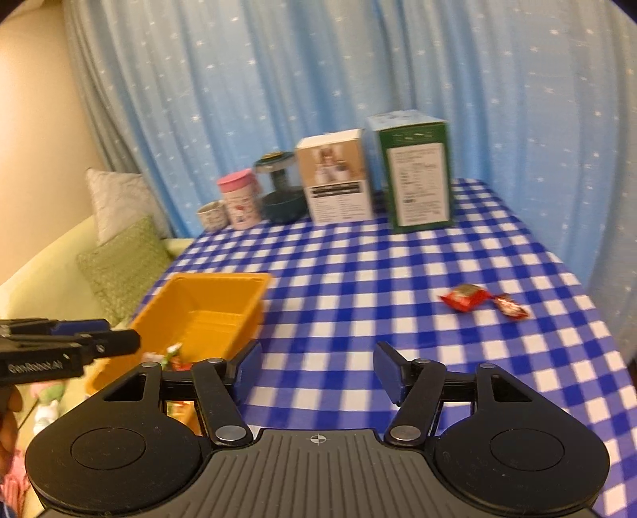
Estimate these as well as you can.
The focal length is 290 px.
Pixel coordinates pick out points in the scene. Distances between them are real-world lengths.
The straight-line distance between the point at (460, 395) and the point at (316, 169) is 579 millimetres.
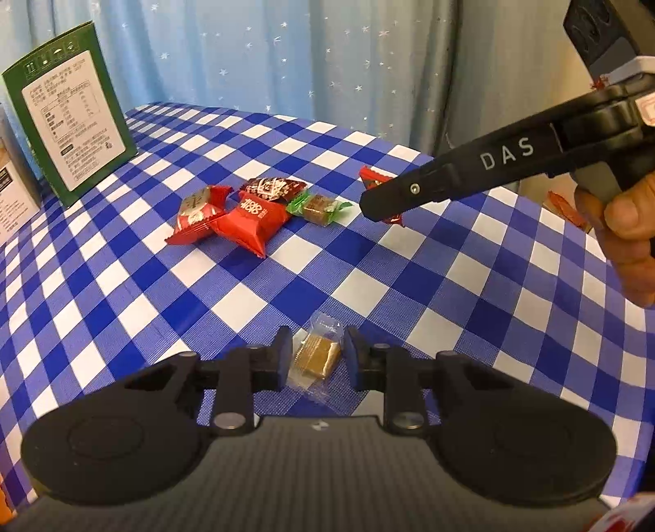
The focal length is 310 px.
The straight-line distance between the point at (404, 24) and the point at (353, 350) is 1020 millimetres.
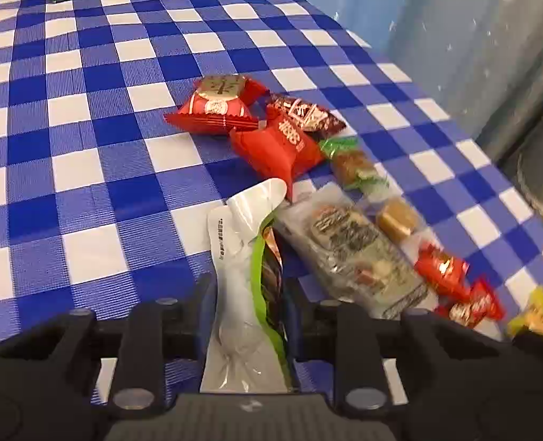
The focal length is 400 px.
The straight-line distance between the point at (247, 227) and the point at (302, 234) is 35 millimetres.
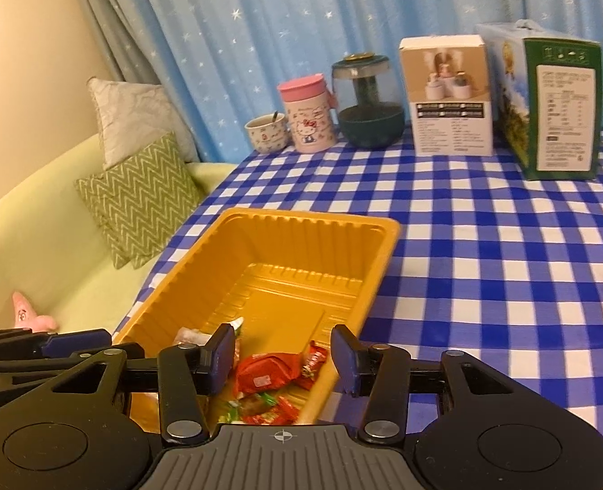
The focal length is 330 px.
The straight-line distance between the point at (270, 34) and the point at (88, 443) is 1032 millimetres.
